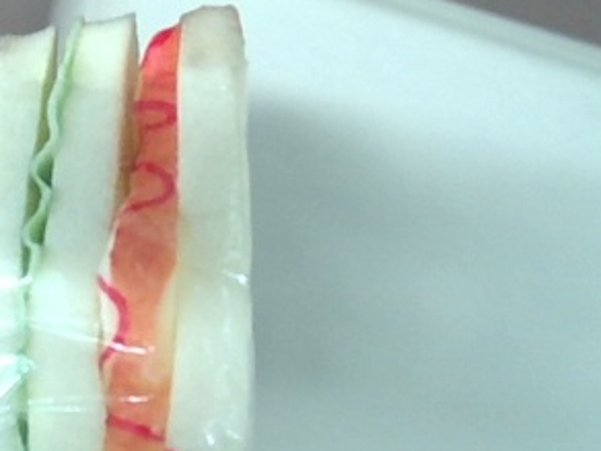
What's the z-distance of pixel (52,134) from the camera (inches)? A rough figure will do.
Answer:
That's 5 in.
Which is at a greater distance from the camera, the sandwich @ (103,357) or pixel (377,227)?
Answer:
It's pixel (377,227).
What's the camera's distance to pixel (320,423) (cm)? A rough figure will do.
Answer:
Around 33 cm.
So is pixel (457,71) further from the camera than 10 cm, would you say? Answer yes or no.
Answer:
Yes
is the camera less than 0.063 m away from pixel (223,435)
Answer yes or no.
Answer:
No
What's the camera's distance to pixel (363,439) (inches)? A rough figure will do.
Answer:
About 13 in.
